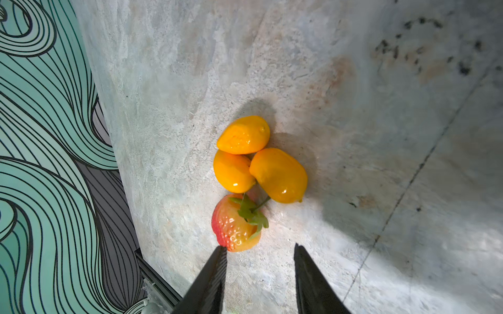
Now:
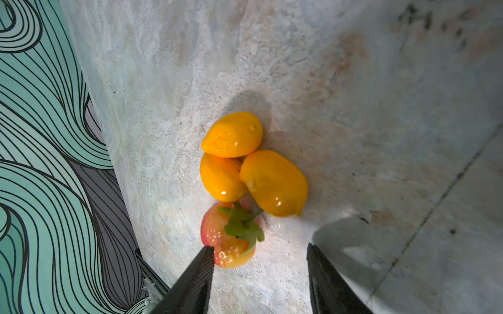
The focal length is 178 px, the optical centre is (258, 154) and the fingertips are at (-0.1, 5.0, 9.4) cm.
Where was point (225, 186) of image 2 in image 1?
[237, 178]
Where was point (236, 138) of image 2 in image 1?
[249, 137]
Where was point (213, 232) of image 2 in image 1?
[225, 218]
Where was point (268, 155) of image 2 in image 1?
[275, 151]
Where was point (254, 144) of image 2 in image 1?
[263, 142]
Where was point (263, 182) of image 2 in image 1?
[272, 173]
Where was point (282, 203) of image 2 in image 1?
[287, 191]
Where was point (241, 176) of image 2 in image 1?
[250, 170]
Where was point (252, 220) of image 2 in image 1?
[259, 209]
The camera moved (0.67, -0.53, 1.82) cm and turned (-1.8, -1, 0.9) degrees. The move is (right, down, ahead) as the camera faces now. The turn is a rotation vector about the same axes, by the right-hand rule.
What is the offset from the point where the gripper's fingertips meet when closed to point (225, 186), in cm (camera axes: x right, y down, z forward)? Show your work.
Same point in image 1: (237, 178)
Lens distortion: small
With the camera's turn undone = (237, 178) rotated by (1.8, 1, -0.9) degrees = (241, 173)
Shift in x = 241 - 225 = 16 px
Pixels from centre = 241 - 258 = -17 px
Depth = (focal length * move right - pixels from centre * move ahead) / shift = (178 * 0.67 - (-17) * 1.82) / 16 = (119.26 - (-30.94)) / 16 = 150.2 / 16 = 9.4 cm
Right of the camera = (x - centre x) * depth / focal length = (225 - 258) * 9.4 / 178 = -1.7 cm
Down from the camera = (y - centre y) * depth / focal length = (186 - 154) * 9.4 / 178 = 1.7 cm
From the fingertips = (right, down, depth) - fingertips = (-1.7, 1.7, 9.4) - (-0.1, 5.0, 9.4) = (-1.6, -3.3, 0.0) cm
Between the fingers? no
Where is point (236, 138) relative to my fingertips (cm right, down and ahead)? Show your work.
Same point in image 1: (249, 137)
Lens distortion: small
With the camera's turn undone = (249, 137) rotated by (1.8, 1, -0.9) degrees = (252, 131)
Shift in x = 252 - 236 = 16 px
Pixels from centre = 252 - 258 = -6 px
Depth = (focal length * move right - pixels from centre * move ahead) / shift = (178 * 0.67 - (-6) * 1.82) / 16 = (119.26 - (-10.92)) / 16 = 130.18 / 16 = 8.1 cm
Right of the camera = (x - centre x) * depth / focal length = (236 - 258) * 8.1 / 178 = -1.0 cm
Down from the camera = (y - centre y) * depth / focal length = (138 - 154) * 8.1 / 178 = -0.7 cm
From the fingertips = (right, down, depth) - fingertips = (-1.0, -0.7, 8.1) - (-0.1, 5.0, 9.4) = (-0.9, -5.7, -1.3) cm
Between the fingers? no
